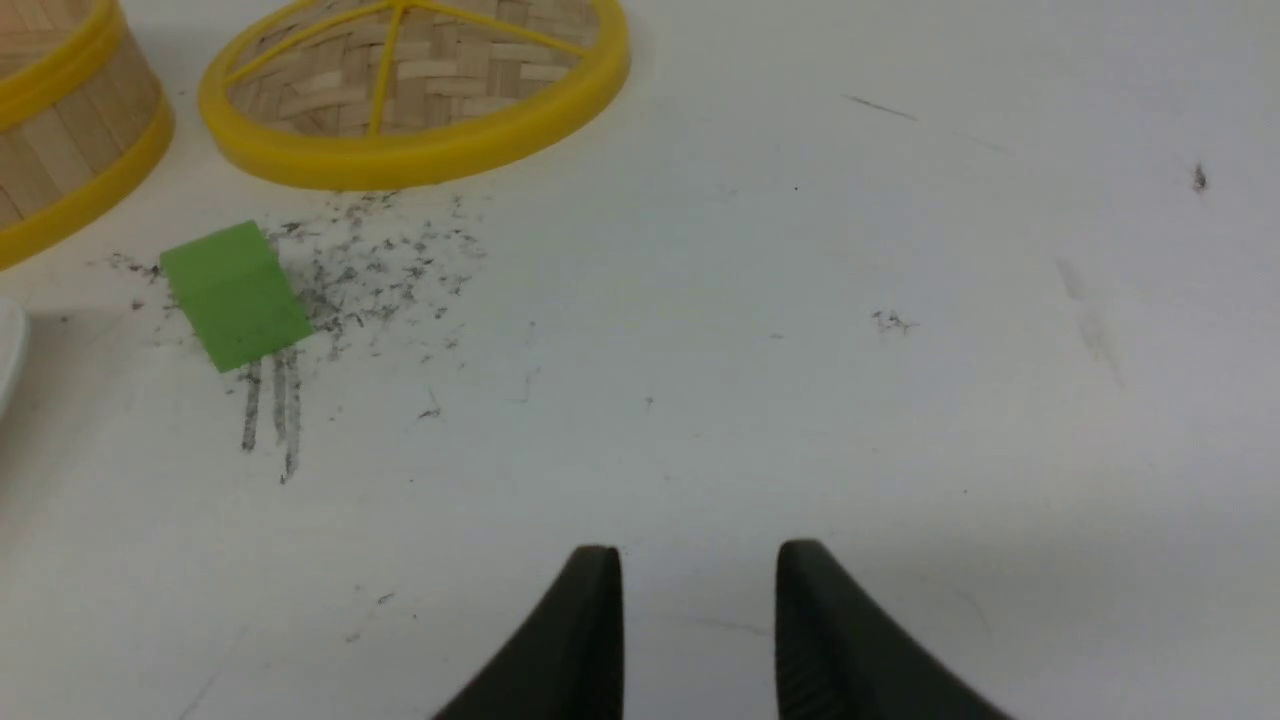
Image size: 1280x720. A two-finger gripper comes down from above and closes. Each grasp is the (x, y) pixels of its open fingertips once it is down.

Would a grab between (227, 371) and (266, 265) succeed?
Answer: Yes

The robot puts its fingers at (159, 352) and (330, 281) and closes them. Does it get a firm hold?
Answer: Yes

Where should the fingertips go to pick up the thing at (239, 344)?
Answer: [[169, 347], [321, 284]]

